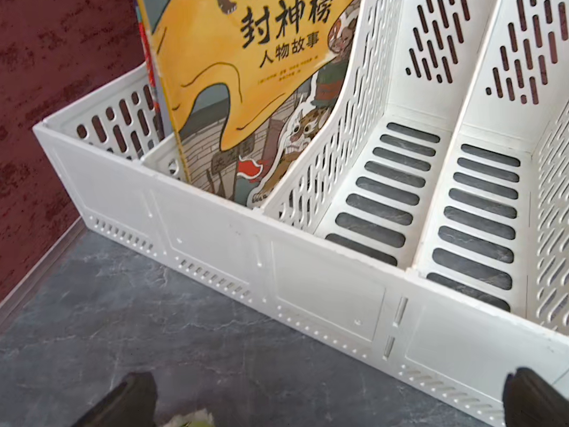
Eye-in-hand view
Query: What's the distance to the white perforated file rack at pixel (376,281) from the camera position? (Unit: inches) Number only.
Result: 6.6
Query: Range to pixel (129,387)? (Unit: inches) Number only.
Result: 3.7
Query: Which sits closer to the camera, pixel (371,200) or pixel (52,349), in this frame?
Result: pixel (52,349)
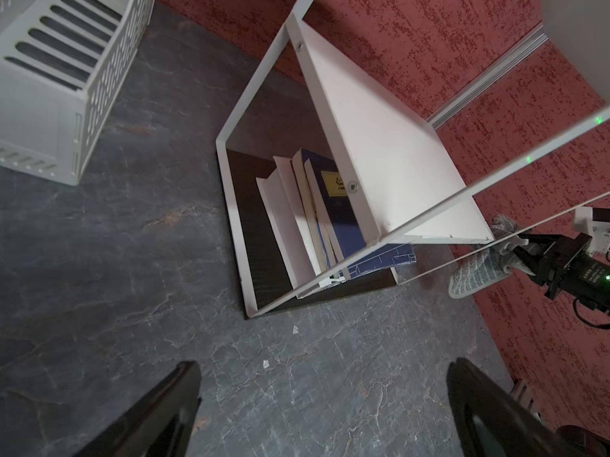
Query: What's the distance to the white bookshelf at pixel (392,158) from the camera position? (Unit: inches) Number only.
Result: 8.6
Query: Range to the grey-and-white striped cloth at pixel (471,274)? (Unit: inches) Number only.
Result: 17.0
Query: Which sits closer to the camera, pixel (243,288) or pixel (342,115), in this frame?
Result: pixel (342,115)
